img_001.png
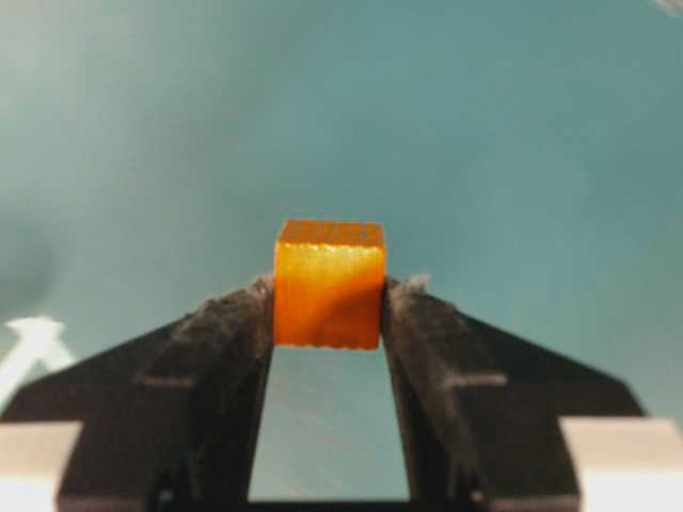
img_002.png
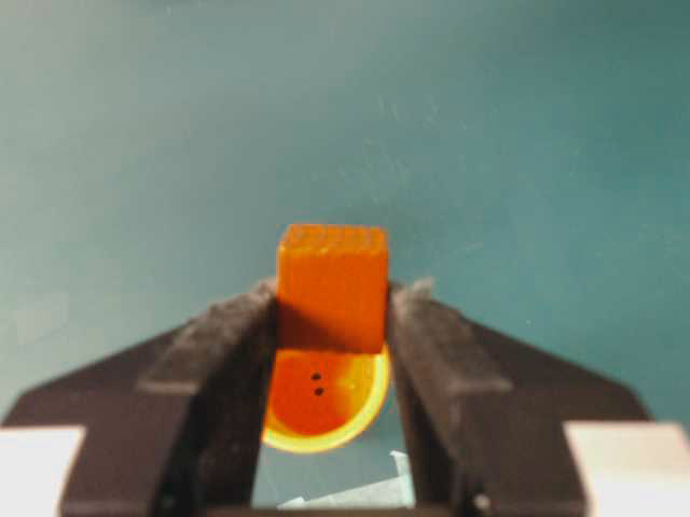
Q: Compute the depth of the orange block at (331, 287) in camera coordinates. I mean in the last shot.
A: Somewhere near 13.7 centimetres.
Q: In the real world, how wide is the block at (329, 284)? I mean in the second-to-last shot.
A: That'd be about 2.3 centimetres.
